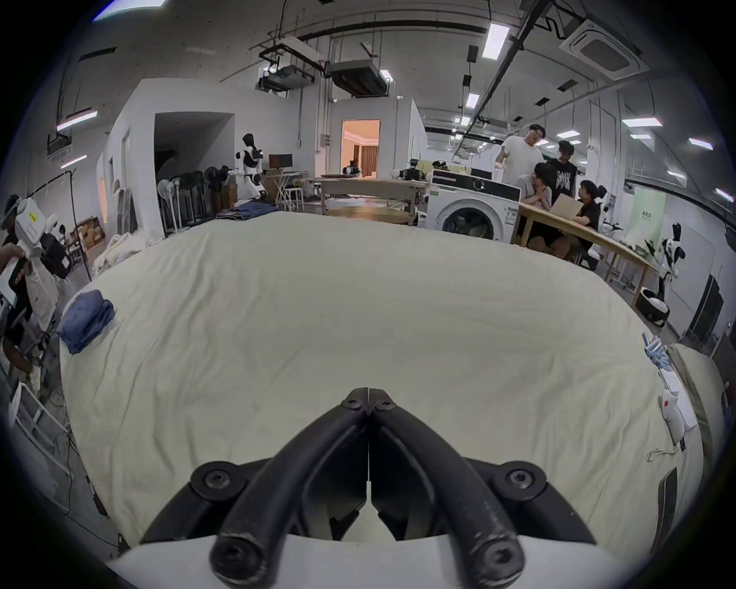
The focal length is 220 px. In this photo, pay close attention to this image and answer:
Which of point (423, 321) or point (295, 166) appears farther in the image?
point (295, 166)

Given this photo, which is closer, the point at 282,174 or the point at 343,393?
the point at 343,393

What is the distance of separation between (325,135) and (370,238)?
634.8 cm

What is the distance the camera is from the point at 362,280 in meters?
0.43

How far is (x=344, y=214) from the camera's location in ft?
5.68

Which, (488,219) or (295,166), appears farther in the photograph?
(295,166)

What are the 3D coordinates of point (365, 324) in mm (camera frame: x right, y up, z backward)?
(-4, -45, -318)

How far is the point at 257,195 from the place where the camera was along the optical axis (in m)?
3.18

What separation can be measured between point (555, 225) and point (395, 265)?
1.37 meters

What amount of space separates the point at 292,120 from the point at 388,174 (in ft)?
10.50

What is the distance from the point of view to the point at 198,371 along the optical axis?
0.688 feet

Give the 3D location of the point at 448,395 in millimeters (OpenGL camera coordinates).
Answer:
(90, -113, -218)

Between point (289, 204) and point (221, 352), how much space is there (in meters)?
4.51

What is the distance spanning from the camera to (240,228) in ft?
2.45

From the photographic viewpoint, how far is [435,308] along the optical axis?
36.7cm

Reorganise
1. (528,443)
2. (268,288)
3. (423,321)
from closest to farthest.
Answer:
(528,443), (423,321), (268,288)

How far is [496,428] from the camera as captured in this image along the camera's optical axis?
17.7 cm

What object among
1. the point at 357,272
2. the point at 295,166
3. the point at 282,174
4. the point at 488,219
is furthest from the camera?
the point at 295,166

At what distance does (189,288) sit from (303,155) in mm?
6259

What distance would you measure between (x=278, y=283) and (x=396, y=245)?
0.38m

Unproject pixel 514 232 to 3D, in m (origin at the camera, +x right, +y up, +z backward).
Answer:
(0.962, 0.405, -1.187)

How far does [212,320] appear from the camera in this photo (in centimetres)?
29.4

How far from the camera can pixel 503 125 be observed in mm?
5112
